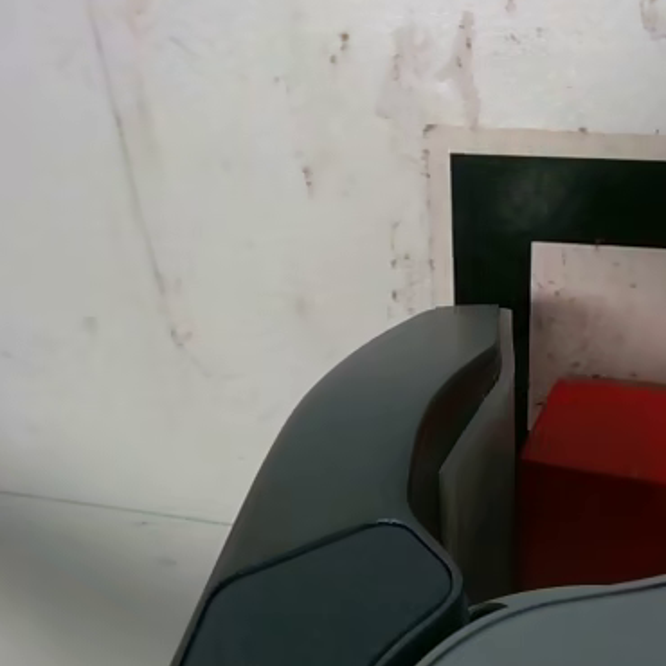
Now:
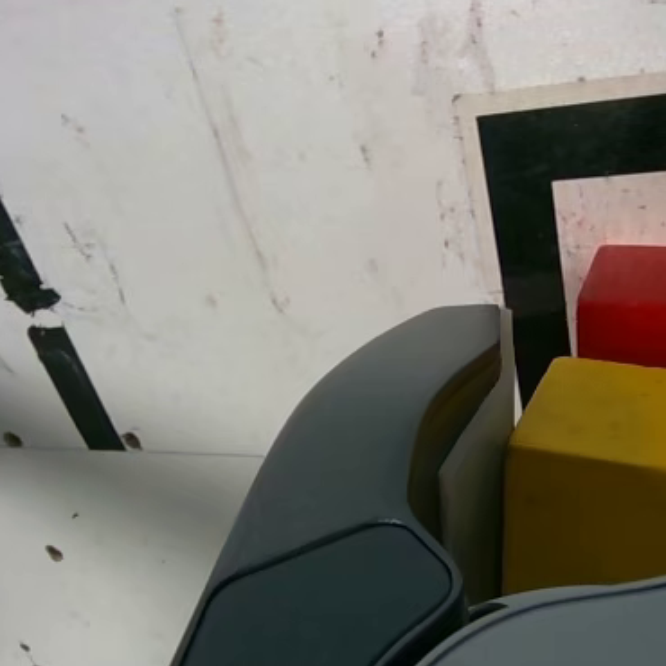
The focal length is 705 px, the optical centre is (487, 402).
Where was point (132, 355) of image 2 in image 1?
out of view
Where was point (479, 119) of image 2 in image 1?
[454, 157]
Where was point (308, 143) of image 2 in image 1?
[238, 152]
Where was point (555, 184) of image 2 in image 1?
[535, 245]
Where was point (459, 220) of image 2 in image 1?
[414, 270]
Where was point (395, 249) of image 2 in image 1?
[330, 293]
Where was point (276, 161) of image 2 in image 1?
[194, 168]
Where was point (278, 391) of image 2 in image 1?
[165, 439]
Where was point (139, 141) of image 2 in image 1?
[17, 116]
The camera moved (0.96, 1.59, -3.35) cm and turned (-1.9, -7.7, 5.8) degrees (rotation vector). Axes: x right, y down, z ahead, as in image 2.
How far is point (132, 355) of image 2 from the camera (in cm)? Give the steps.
Match in image 1: out of view, so can't triangulate
Depth by eye: about 26.3 cm
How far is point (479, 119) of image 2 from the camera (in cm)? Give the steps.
Match in image 1: (454, 157)
Lens distortion: small
With the camera's turn undone = (454, 157) rotated by (1.9, 7.7, -5.8) degrees = (523, 130)
Shift in x = 523 - 479 = 44 px
Pixels from centre = 523 - 487 = 36 px
Depth = (focal length * move right - pixels from centre * move ahead) / shift = (705 * 0.96 - 36 * (-3.35)) / 44 = (676.8 - (-120.6)) / 44 = 797.4 / 44 = 18.1 cm
